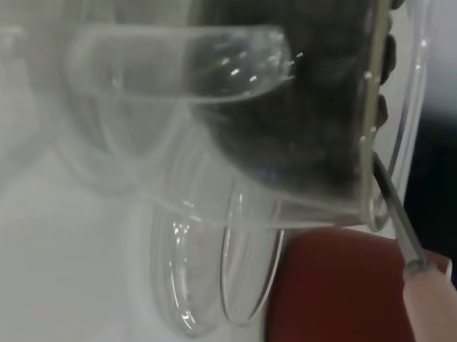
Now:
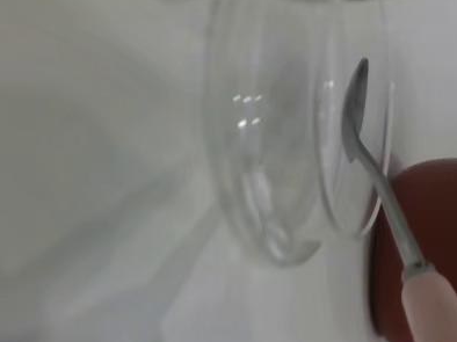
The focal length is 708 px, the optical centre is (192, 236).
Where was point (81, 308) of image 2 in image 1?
out of view
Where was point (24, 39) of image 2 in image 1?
[30, 262]
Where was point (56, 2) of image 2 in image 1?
[50, 231]
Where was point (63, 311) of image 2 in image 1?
out of view
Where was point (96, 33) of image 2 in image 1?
[72, 237]
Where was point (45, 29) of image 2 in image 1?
[43, 250]
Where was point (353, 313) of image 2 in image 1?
out of view
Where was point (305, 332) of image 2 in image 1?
out of view
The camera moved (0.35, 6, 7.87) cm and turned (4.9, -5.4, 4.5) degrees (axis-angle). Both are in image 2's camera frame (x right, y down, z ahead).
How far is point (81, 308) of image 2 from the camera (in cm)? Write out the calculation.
In image 1: out of view, so can't triangulate
Estimated depth ≈ 14.1 cm
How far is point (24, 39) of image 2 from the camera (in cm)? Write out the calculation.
In image 1: (30, 262)
Lens distortion: small
Without the rotation = (30, 262) rotated by (-4.9, 5.4, -4.5) degrees = (103, 332)
Disparity in y = 332 - 39 = 293 px
Pixels from centre = 332 - 236 = 96 px
Depth = (focal length · move down - pixels from centre · move ahead) / disparity = (708 · 6 - 96 · 7.87) / 293 = (4248 - 755.52) / 293 = 3492.48 / 293 = 11.9 cm
